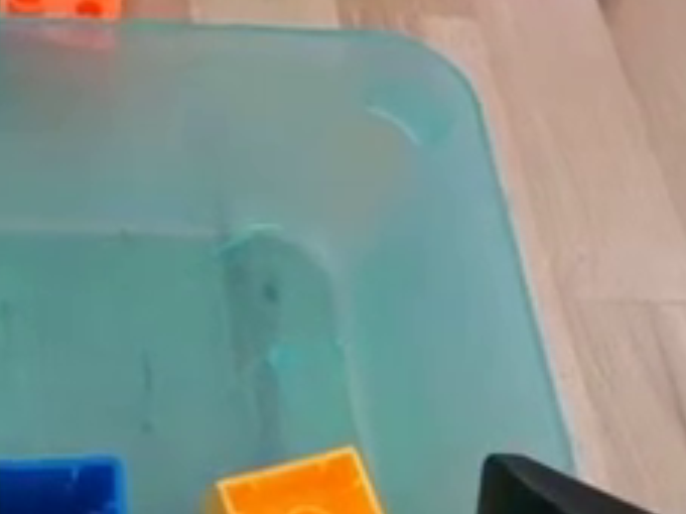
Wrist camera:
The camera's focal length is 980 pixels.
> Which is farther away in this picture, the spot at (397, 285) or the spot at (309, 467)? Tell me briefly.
The spot at (397, 285) is the farther one.
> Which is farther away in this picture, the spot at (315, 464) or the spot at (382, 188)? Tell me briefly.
The spot at (382, 188) is the farther one.
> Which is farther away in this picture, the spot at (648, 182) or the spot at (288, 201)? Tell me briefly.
The spot at (648, 182) is the farther one.
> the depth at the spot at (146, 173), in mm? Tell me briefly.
236 mm from the camera.
